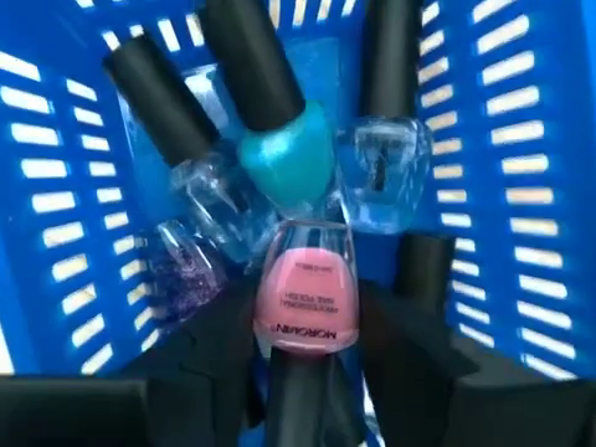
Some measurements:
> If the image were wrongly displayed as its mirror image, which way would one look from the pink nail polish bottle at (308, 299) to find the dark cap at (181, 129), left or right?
right
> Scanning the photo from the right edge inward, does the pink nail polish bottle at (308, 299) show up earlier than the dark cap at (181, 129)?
yes
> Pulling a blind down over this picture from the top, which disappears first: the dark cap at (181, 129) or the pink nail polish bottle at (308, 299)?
the dark cap
